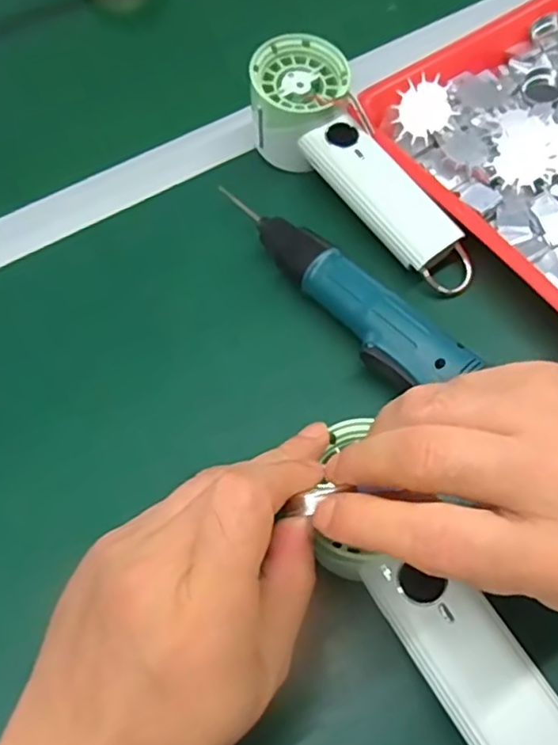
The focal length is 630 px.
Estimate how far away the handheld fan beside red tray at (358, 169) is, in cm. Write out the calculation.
Endpoints: (274, 37), (449, 297)
Real size ≈ 20.3 cm
Apparent size = sqrt((449 - 274)^2 + (297 - 37)^2) = 313 px
Depth = focal length * real size / apparent size = 630 * 20.3 / 313 = 40.9 cm
